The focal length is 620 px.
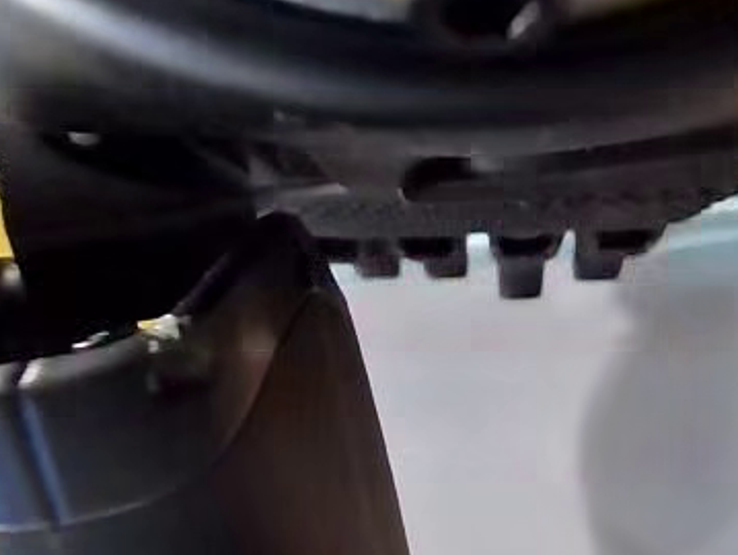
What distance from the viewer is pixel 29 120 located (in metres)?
0.069

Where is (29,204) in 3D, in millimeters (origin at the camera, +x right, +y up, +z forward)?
(-38, 8, 73)

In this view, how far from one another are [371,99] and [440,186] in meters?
0.019

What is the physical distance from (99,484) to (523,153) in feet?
0.168

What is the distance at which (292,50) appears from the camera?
0.190 feet

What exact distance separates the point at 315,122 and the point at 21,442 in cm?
3.9

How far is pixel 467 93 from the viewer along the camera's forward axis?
5.9 centimetres

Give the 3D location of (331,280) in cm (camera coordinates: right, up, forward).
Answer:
(-0.5, -0.1, 8.4)

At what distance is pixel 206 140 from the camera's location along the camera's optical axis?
0.069 metres

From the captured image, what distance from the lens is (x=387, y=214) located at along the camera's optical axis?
8.4cm

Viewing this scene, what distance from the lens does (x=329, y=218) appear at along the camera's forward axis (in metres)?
0.086

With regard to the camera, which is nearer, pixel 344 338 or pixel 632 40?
pixel 632 40

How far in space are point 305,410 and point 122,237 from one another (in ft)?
0.094

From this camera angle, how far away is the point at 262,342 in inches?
2.56

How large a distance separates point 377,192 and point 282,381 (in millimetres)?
26

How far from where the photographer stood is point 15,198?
7.3cm

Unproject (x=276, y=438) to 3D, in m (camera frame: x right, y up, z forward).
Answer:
(-0.009, -0.016, 0.062)

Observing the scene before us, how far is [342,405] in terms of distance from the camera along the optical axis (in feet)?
0.253

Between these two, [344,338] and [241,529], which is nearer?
[241,529]

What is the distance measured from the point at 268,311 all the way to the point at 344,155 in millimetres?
18
